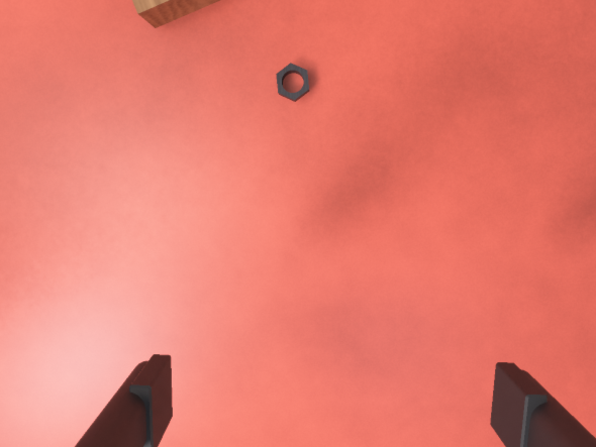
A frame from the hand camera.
Compute the norm of the vector from the nut at (x=288, y=71) to the spot at (x=461, y=248). (Unit: mm)

105 mm

From the camera, how far is the nut at (x=288, y=71)? (Unit: mm)

193 mm

distance from camera to the spot at (x=390, y=300)? (Unit: mm)

210 mm

distance camera the spot at (x=57, y=441)
(Unit: mm)

225 mm

How far does the camera sit from the spot at (x=461, y=248)? (Unit: mm)

206 mm

